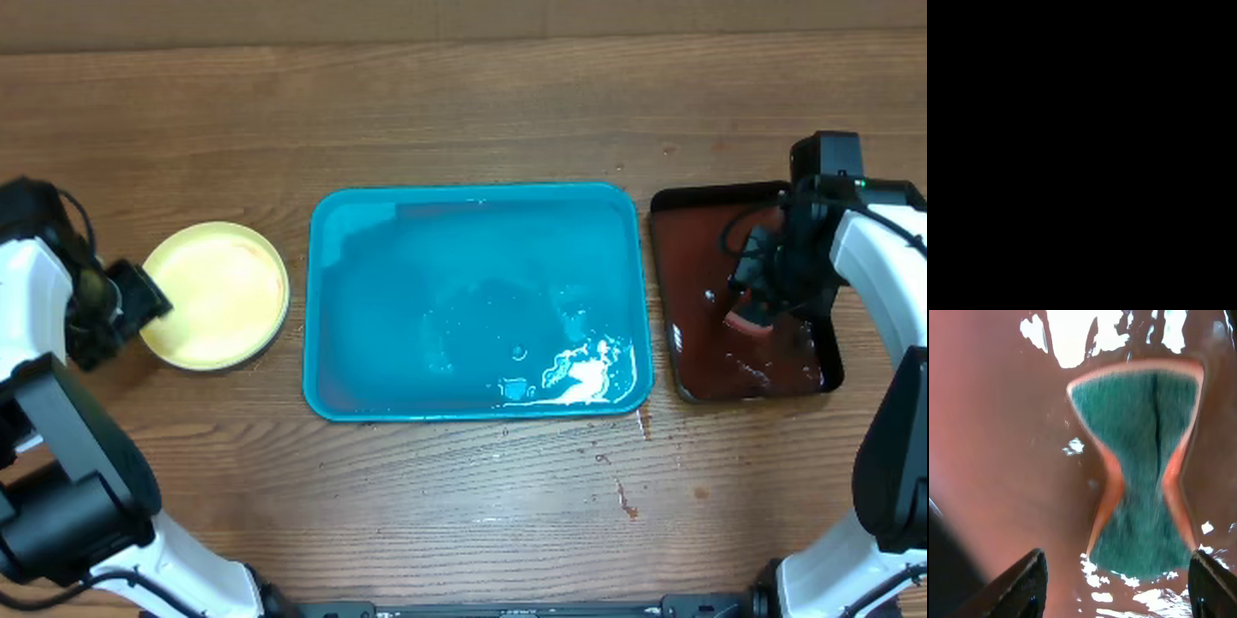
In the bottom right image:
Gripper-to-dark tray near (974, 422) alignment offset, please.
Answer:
left 6.9 centimetres, up 3.3 centimetres
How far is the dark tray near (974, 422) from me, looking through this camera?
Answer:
about 13.4 centimetres
